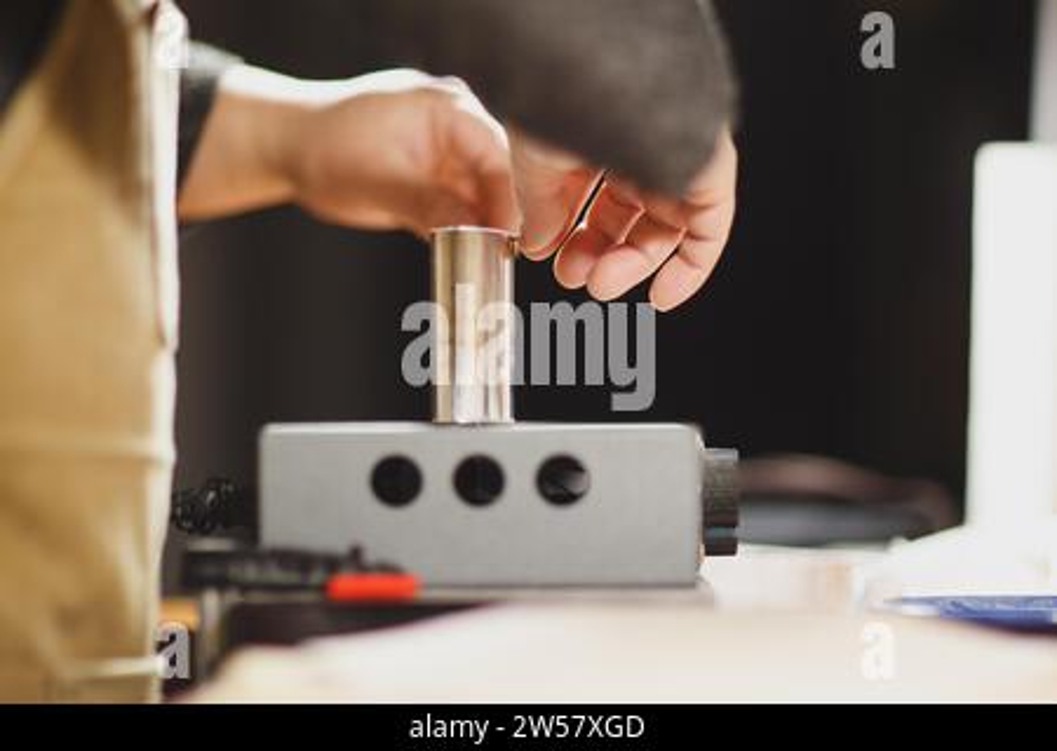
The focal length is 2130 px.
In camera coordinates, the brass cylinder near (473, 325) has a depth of 90.3cm.
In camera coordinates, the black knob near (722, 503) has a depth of 90.7cm.
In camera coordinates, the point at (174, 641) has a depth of 97.7cm.
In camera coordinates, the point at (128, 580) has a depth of 82.8cm.
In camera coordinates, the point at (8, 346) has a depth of 80.9cm.
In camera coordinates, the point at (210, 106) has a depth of 115.4cm.
